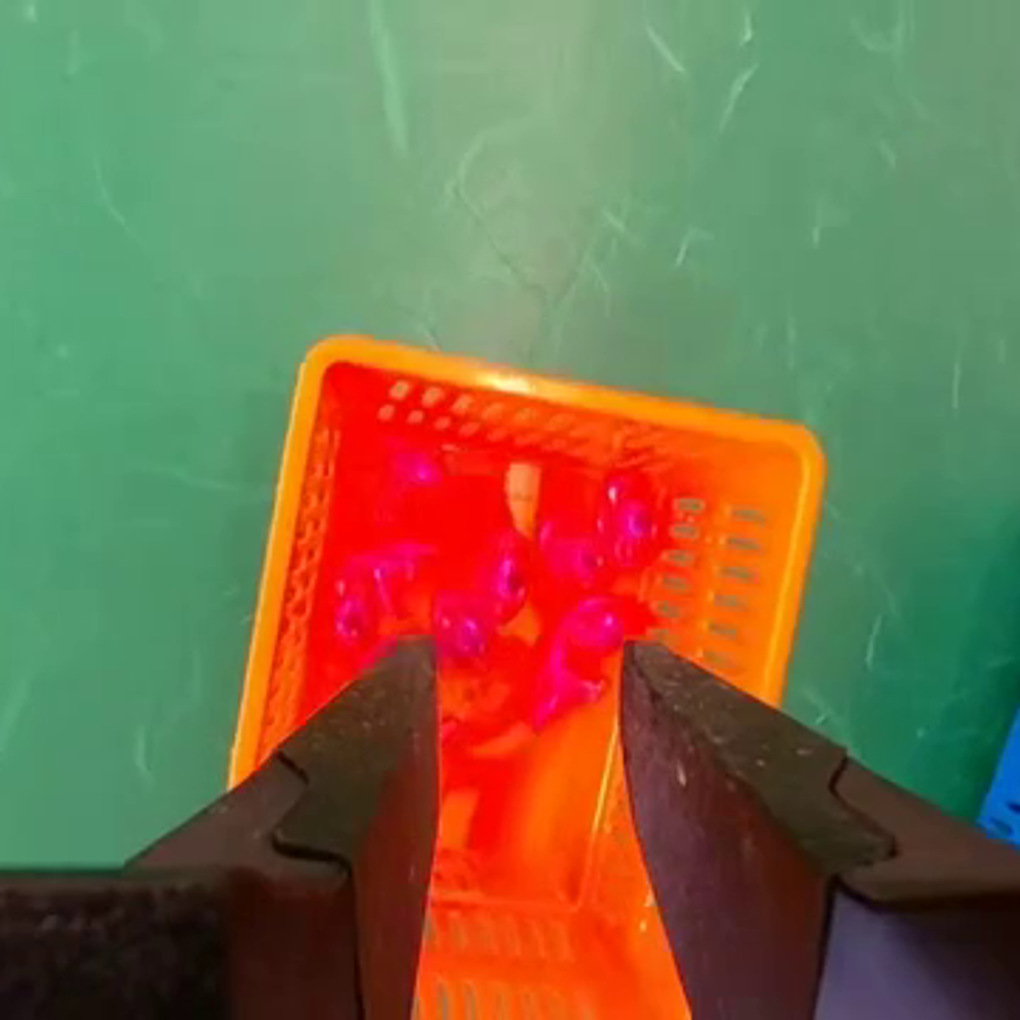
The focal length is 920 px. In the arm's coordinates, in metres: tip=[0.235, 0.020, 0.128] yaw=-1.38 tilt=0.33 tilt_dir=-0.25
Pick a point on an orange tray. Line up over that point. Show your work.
Orange tray: at (301, 511)
Spot straight below the gripper: (418, 567)
Gap right in the image ≈ -0.029 m
Gap up in the image ≈ 0.017 m
Image right, in the arm's axes = (cos(yaw), sin(yaw)) = (cos(-1.38), sin(-1.38)) = (0.190, -0.982)
Image up, in the arm's axes = (-sin(yaw), cos(yaw)) = (0.982, 0.190)
Move = gap right × image right + gap up × image up = -0.029 × (0.190, -0.982) + 0.017 × (0.982, 0.190) = (0.011, 0.032) m
New position = tip + move = (0.235, 0.020) + (0.011, 0.032) = (0.246, 0.052) m
Length of the move = √(0.011² + 0.032²) = 0.034 m
Lined up before moving (within 0.02 m)? 0.034 ≥ 0.02, so no
